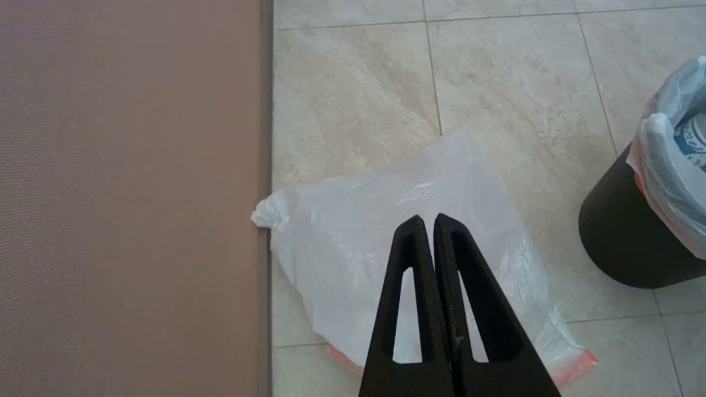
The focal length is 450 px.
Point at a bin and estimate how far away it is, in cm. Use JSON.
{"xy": [627, 236], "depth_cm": 58.7}
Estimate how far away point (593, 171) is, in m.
0.782
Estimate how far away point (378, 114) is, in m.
0.811
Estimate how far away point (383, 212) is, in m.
0.608
